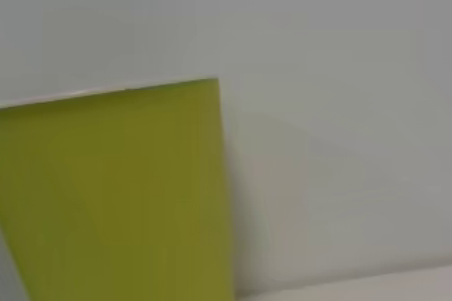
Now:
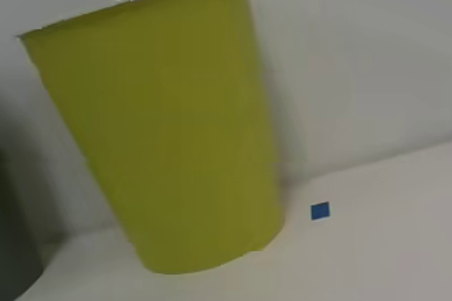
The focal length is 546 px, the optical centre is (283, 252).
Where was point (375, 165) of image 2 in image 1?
[337, 286]
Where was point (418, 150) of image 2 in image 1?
[383, 274]
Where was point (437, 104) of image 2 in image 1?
[406, 229]
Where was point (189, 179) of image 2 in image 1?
[134, 293]
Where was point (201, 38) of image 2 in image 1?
[168, 141]
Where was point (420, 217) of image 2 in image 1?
out of view
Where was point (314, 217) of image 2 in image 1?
out of view
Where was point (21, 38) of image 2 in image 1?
out of view
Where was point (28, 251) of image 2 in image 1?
out of view
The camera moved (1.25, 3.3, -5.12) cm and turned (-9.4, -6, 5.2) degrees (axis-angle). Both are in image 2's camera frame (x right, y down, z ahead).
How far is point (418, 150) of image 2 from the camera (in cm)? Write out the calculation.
Same point in image 1: (383, 274)
Lens distortion: small
Without the rotation = (383, 274) rotated by (9.4, 6, -5.2) degrees = (442, 171)
Parallax in x = 442 - 418 = 24 px
Pixels from centre = 442 - 283 = 159 px
Depth = (focal length × move right - pixels from centre × move ahead) / parallax = (546 × 1.25 - 159 × (-5.12)) / 24 = (682.5 - (-814.08)) / 24 = 1496.58 / 24 = 62.4 cm
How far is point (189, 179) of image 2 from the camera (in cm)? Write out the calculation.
Same point in image 1: (134, 293)
Lens distortion: small
Without the rotation = (134, 293) rotated by (9.4, 6, -5.2) degrees = (194, 214)
Parallax in y = 214 - 179 = 35 px
Pixels from centre = 214 - 252 = -38 px
Depth = (focal length × move down - pixels from centre × move ahead) / parallax = (546 × 3.3 - (-38) × (-5.12)) / 35 = (1801.8 - 194.56) / 35 = 1607.24 / 35 = 45.9 cm
